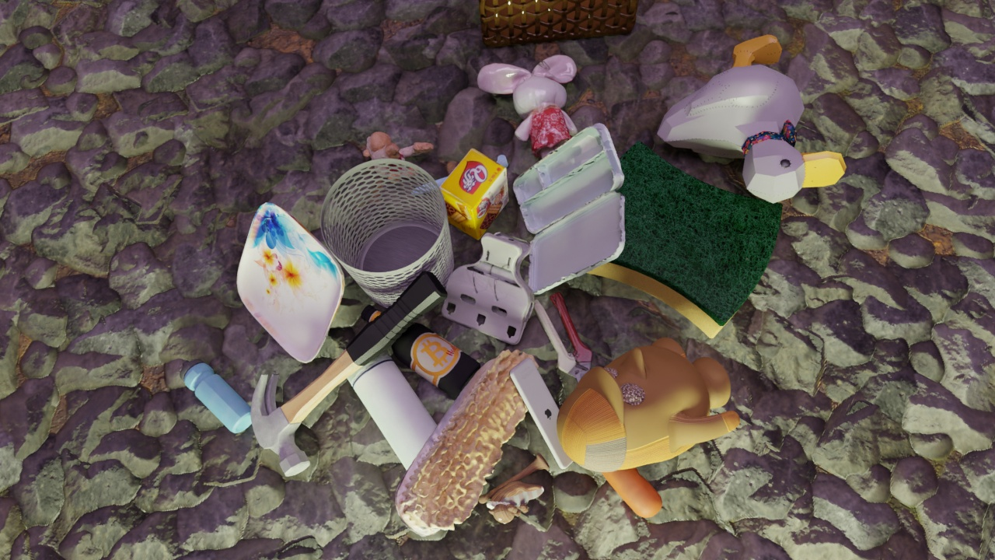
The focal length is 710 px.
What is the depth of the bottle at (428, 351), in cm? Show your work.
Endpoints: (362, 312), (469, 380)
Actual size ≈ 17.5 cm
Apparent size = √((469 − 362)² + (380 − 312)²) = 127 px
Distance from the camera = focal length × actual size ÷ apparent size = 710 × 17.5 ÷ 127 = 97.8 cm
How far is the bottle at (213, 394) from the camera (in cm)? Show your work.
Endpoints: (189, 367), (249, 427)
Actual size ≈ 11.7 cm
Apparent size = √((249 − 189)² + (427 − 367)²) = 85 px
Distance from the camera = focal length × actual size ÷ apparent size = 710 × 11.7 ÷ 85 = 97.7 cm
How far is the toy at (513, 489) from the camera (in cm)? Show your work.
Endpoints: (489, 512), (548, 468)
Actual size ≈ 9.4 cm
Apparent size = √((548 − 489)² + (512 − 468)²) = 74 px
Distance from the camera = focal length × actual size ÷ apparent size = 710 × 9.4 ÷ 74 = 90.2 cm
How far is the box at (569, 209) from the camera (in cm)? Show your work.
Endpoints: (601, 124), (535, 294)
Actual size ≈ 24.7 cm
Apparent size = √((601 − 535)² + (294 − 124)²) = 182 px
Distance from the camera = focal length × actual size ÷ apparent size = 710 × 24.7 ÷ 182 = 96.4 cm
